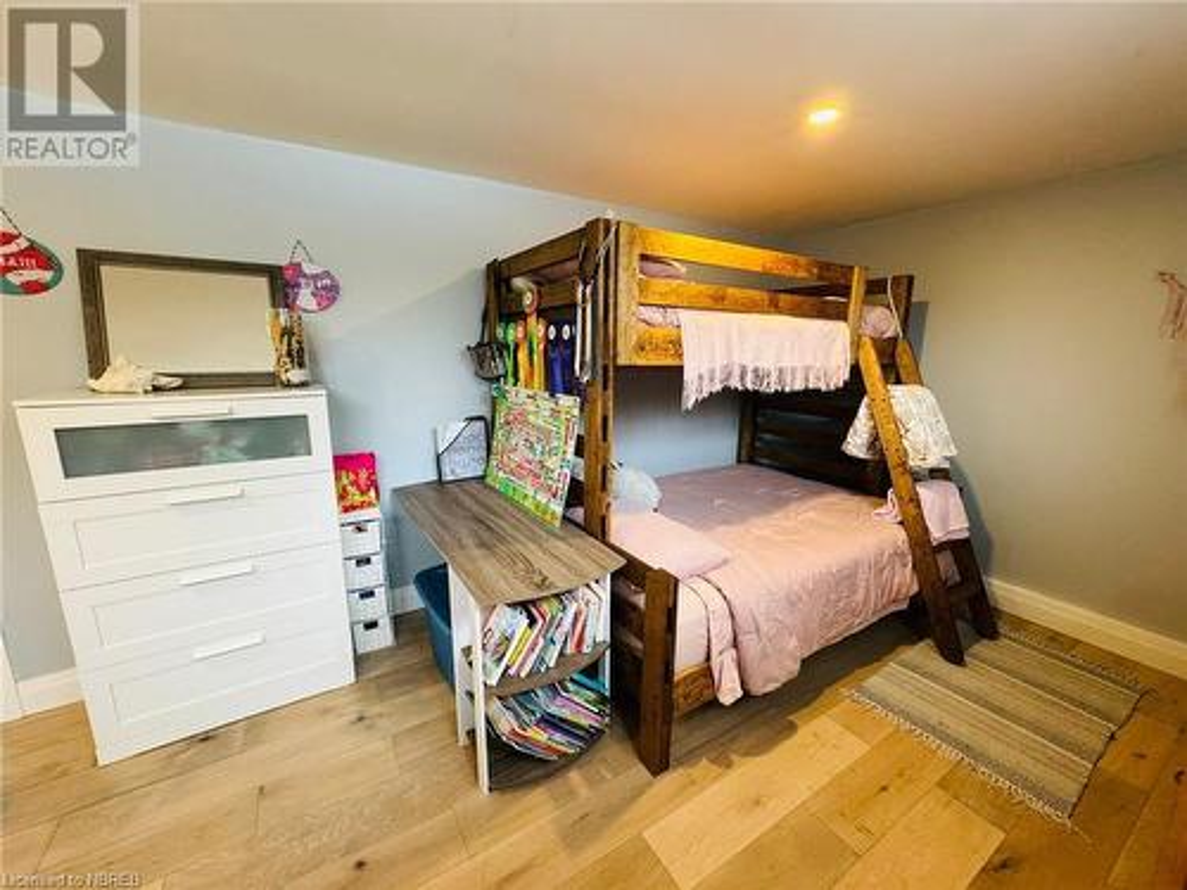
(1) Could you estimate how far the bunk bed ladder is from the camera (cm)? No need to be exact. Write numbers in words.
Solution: two hundred twenty-eight centimetres
